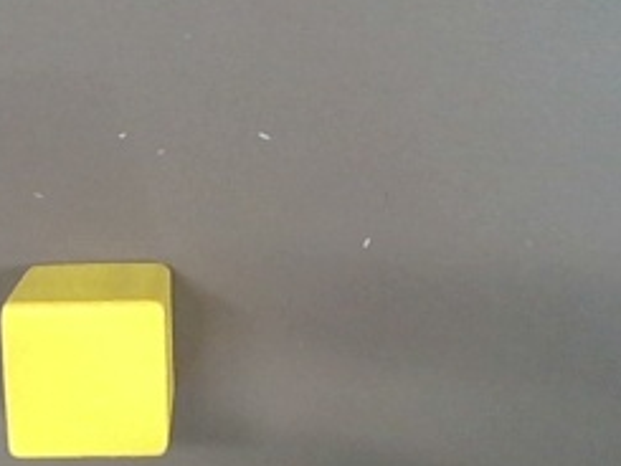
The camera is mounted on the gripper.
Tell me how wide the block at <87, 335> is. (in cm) Around 4.9 centimetres, I'd say.
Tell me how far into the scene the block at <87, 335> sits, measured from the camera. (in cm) Maybe 28.6 centimetres.
